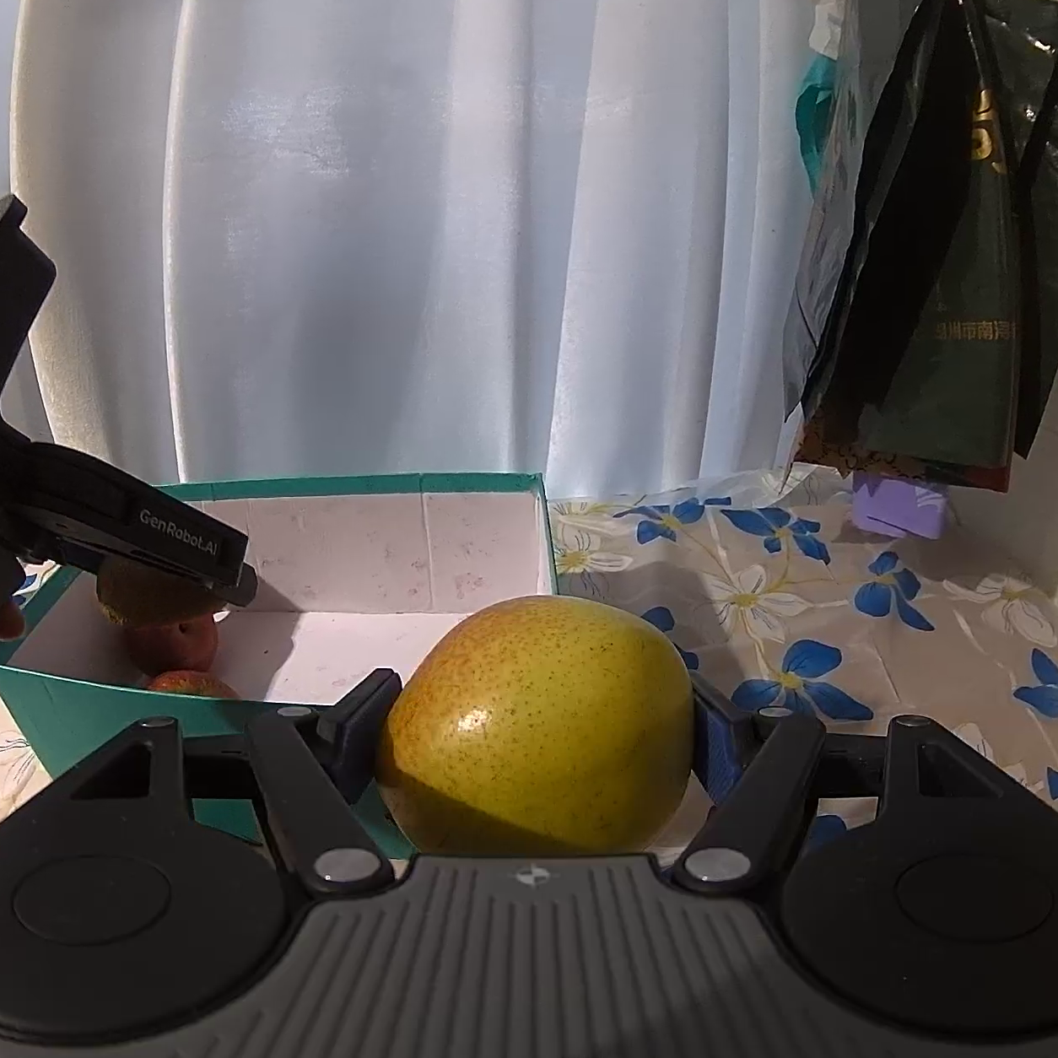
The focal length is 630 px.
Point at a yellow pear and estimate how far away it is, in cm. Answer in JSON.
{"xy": [542, 733], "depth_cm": 9.6}
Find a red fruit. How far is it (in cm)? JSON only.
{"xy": [186, 645], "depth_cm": 34.6}
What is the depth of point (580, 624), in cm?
10.9
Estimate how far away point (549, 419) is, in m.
0.572
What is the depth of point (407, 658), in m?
0.401
